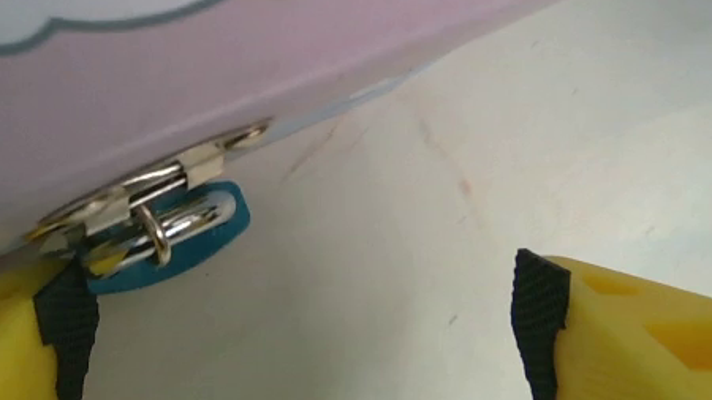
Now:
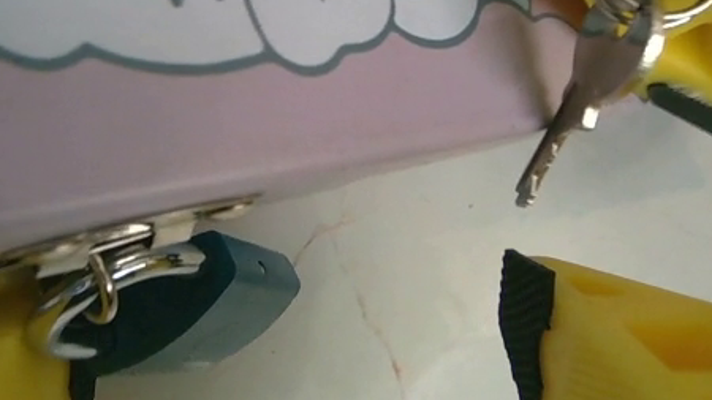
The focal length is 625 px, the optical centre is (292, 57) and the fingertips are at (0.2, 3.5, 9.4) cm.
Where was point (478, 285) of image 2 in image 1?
[556, 125]
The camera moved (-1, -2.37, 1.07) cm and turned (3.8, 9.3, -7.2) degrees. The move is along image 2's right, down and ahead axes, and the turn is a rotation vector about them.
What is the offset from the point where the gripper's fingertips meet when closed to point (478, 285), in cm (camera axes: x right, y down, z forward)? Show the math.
Match in image 1: (556, 125)
Lens distortion: small
With the camera's turn undone = (556, 125) rotated by (-3.8, -9.3, 7.2) degrees = (433, 188)
Shift in y = 188 - 285 = -97 px
Pixels from centre = 188 - 57 = 131 px
Depth = (focal length * move down - pixels from centre * move ahead) / shift = (625 * (-2.37) - 131 * 1.07) / (-97) = (-1481.25 - 140.17) / (-97) = -1621.42 / (-97) = 16.7 cm
Right of the camera = (x - centre x) * depth / focal length = (478 - 292) * 16.7 / 625 = 5.0 cm
Down from the camera = (y - centre y) * depth / focal length = (285 - 57) * 16.7 / 625 = 6.1 cm
From the fingertips = (right, down, depth) - fingertips = (5.0, 6.1, 16.7) - (0.2, 3.5, 9.4) = (4.8, 2.6, 7.3) cm
Between the fingers? no
